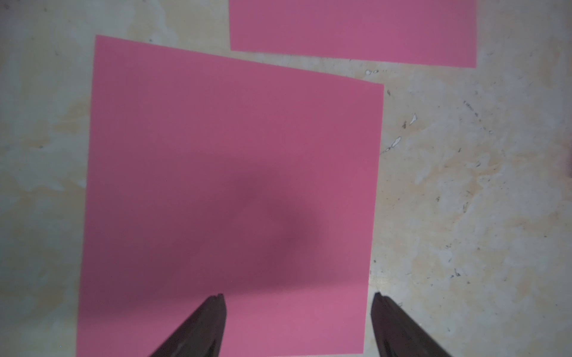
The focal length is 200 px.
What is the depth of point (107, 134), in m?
0.120
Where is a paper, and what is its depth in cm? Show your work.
Pixel: (235, 150)
Endpoints: (86, 196), (373, 215)
Apparent size = sqrt((373 - 86)^2 + (215 - 196)^2) = 288 px
Actual size ≈ 18.5 cm
Depth = focal length * actual size / apparent size = 200 * 18.5 / 288 = 12.8 cm
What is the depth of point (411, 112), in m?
0.150
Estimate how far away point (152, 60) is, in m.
0.123
